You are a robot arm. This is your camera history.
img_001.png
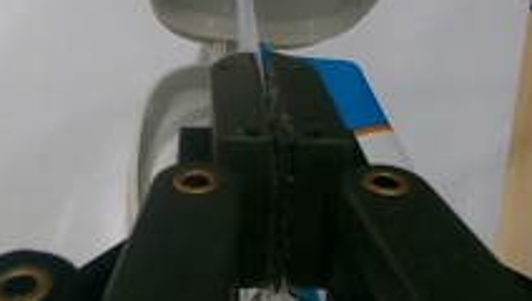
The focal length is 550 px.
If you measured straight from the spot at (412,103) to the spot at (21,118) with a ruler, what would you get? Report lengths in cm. The distance is about 22.2 cm.
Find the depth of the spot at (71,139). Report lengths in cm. Roughly 27.3 cm from the viewpoint.
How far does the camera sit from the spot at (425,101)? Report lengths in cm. The depth is 33.5 cm.
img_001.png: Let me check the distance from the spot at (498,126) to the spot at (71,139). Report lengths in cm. It comes to 25.0 cm.
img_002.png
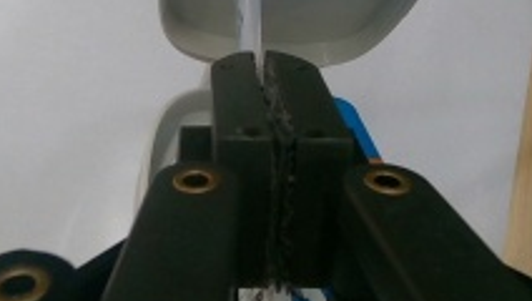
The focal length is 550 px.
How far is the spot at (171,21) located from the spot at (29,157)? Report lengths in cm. I'd say 13.8 cm.
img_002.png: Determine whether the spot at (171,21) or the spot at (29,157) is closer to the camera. the spot at (171,21)
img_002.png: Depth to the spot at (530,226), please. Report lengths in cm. 32.8 cm.
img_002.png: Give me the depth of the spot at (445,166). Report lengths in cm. Maybe 32.2 cm.
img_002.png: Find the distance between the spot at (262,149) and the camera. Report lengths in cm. Roughly 8.6 cm from the viewpoint.
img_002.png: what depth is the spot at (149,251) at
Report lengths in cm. Roughly 6.4 cm.
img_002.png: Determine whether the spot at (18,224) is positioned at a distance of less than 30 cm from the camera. Yes
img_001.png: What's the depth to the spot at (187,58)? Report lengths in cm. It's 30.6 cm away.
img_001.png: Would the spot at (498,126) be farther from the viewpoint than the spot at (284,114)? Yes
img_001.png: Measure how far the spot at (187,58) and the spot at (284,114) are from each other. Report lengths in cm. roughly 22.2 cm
